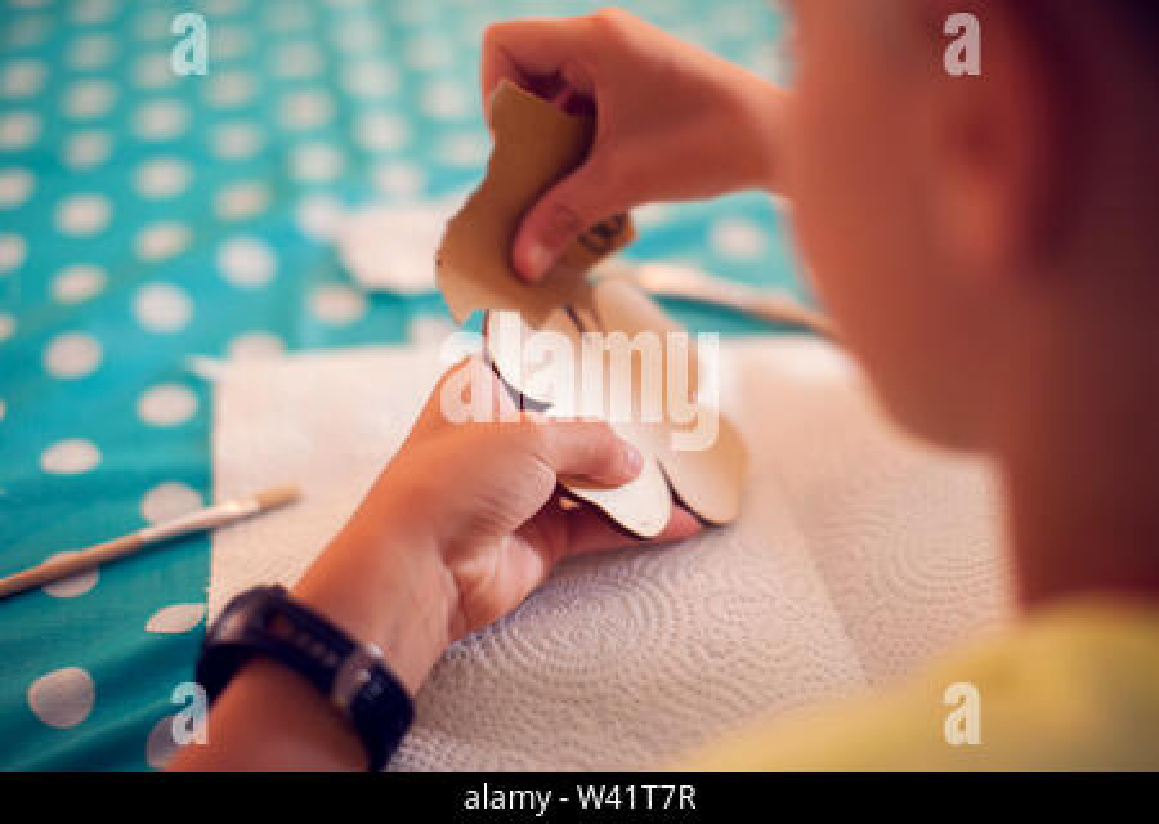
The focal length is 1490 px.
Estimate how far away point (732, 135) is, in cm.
46.6
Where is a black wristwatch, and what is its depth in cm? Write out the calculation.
Position in the image: (312, 663)
Edge pixels: (220, 616), (413, 719)
Size in pixels = sqrt((413 - 220)^2 + (719 - 616)^2) = 219 px
Actual size: about 5.5 cm
Distance = focal length * actual size / size in pixels = 1490 * 5.5 / 219 = 37.4 cm
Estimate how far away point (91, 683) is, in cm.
41.7
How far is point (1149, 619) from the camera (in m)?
0.296
